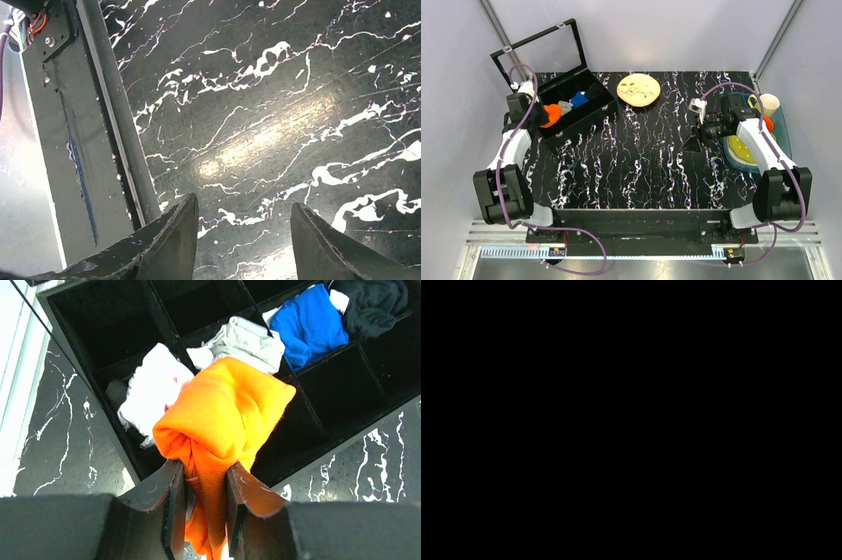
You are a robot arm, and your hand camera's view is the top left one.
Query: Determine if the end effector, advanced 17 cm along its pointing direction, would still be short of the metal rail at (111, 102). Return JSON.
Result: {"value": true}
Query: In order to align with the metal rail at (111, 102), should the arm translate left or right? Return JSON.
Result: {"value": "left"}
